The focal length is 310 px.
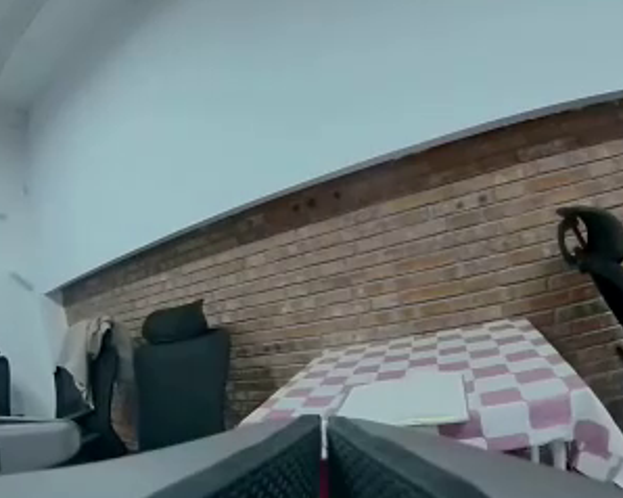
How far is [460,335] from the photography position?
100.0cm

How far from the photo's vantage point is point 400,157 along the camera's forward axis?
1.156m

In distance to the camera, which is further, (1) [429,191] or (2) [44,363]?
(2) [44,363]

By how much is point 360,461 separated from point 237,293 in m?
1.458

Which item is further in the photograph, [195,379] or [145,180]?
[145,180]

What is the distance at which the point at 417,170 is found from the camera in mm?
1133

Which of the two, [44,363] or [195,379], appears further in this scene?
[44,363]

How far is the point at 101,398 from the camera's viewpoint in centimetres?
140.7

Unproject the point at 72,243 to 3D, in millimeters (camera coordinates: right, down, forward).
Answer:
(-1655, -44, 1907)

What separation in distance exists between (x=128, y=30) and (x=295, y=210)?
65.74 inches

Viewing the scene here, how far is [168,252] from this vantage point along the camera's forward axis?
5.492 ft

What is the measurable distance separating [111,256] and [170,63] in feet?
3.691

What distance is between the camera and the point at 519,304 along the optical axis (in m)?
0.995

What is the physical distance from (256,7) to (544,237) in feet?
5.076

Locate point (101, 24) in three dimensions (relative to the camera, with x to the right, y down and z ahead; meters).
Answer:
(-1.515, -1.619, 1.777)

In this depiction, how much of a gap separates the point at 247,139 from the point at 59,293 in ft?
7.410

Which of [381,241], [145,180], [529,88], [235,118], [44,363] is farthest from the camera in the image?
[44,363]

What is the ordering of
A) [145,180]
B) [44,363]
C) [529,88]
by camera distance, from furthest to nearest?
1. [44,363]
2. [145,180]
3. [529,88]

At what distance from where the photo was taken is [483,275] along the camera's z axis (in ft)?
3.432

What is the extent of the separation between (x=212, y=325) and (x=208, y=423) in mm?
544

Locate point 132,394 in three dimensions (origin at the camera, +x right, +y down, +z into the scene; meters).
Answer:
(-1.139, 0.913, 1.756)

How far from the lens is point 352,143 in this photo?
110.2 cm

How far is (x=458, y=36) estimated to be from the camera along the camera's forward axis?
3.053ft
